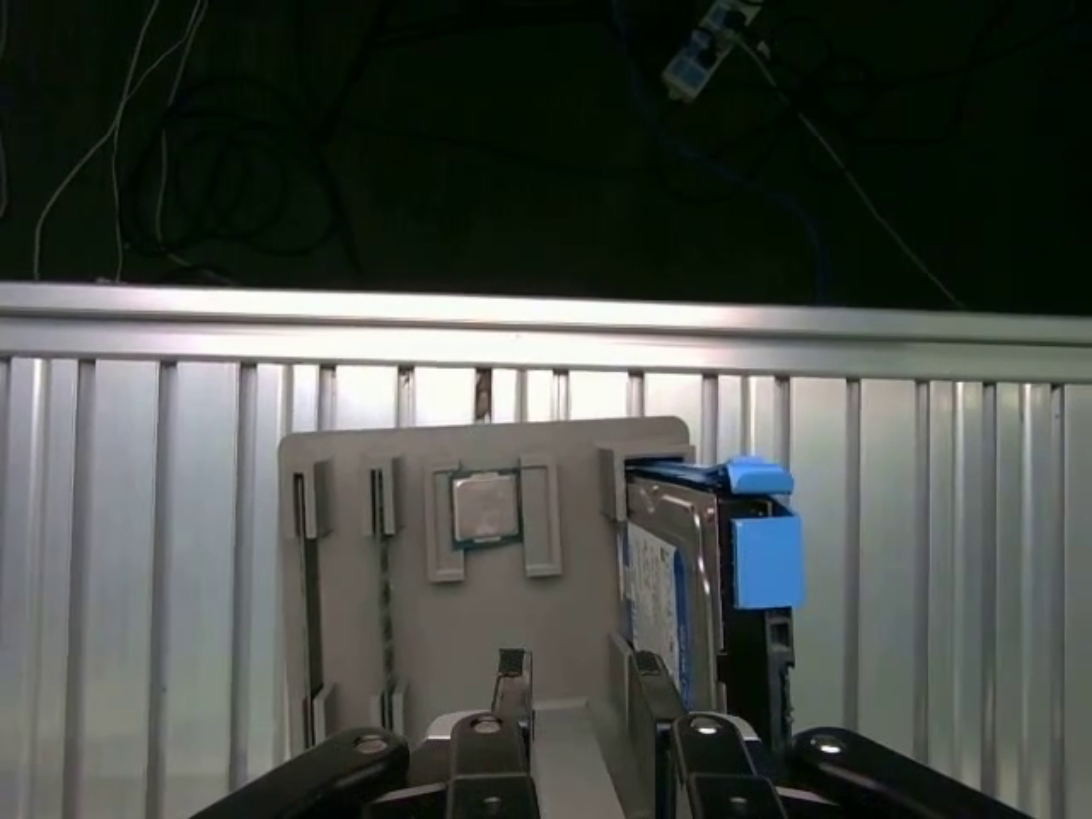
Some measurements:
- To swap the processor chip at 487,505 and the disk, which way should someone at the camera slide the processor chip at 487,505, right or left?
- Right
- In an unmirrored copy of the camera image, which side of the processor chip at 487,505 would the disk appear on: right or left?
- Right
